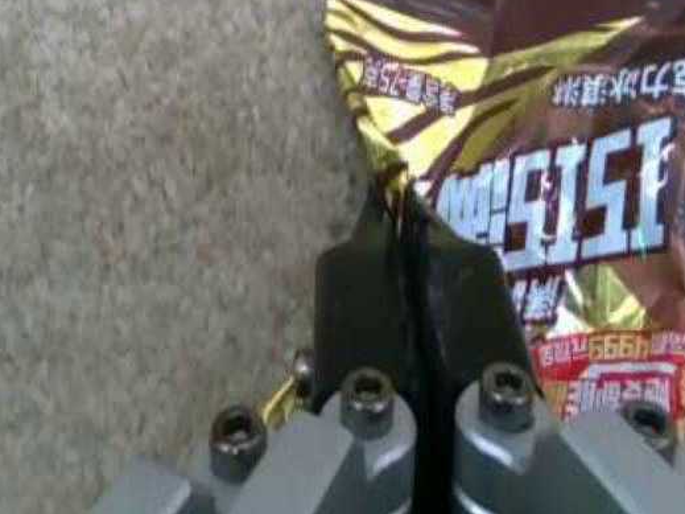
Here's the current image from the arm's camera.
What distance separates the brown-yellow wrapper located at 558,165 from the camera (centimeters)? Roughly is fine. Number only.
12
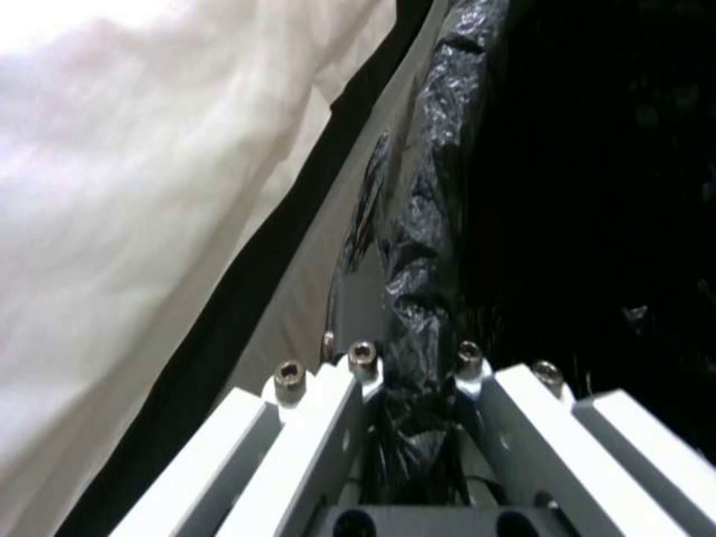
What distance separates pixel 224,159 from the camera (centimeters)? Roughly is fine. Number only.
31
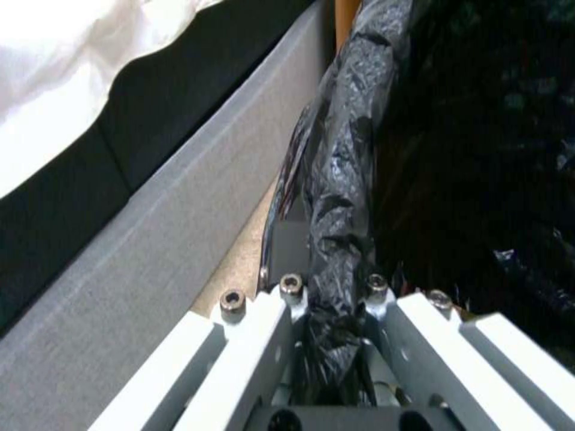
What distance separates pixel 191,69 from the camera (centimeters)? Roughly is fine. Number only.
49
